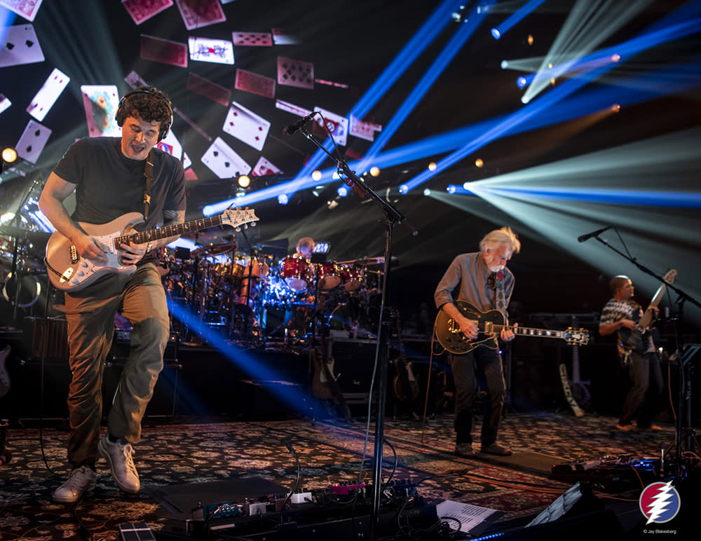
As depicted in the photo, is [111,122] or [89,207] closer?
[89,207]

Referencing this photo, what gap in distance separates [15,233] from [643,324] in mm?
7675

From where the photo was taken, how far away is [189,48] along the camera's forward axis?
30.7 feet

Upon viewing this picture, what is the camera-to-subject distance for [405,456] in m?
4.54

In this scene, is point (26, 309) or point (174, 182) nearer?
point (174, 182)

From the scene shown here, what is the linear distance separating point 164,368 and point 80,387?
3169 millimetres

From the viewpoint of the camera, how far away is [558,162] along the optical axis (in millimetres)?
10633

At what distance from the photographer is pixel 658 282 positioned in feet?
35.1

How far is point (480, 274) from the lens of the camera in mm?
4652

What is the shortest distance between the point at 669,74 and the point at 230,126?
26.7 feet

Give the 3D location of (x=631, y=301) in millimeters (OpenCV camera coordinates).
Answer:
(3847, 426, 7117)

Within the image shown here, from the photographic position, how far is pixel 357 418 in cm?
707

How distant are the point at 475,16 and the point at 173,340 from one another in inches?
333

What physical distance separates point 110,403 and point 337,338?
9.94ft

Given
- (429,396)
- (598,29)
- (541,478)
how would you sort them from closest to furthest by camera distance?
(541,478) → (429,396) → (598,29)

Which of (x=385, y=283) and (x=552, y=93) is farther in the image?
(x=552, y=93)

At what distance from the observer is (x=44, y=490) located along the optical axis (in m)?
2.84

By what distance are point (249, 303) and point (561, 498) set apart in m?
7.15

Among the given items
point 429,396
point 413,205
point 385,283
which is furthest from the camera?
point 413,205

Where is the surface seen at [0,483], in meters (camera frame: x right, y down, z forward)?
(-1.98, 1.21, 2.95)

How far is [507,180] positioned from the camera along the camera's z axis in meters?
10.9

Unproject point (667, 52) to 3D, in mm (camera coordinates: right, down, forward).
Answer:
(5613, -3873, 9234)

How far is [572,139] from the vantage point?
10555 millimetres
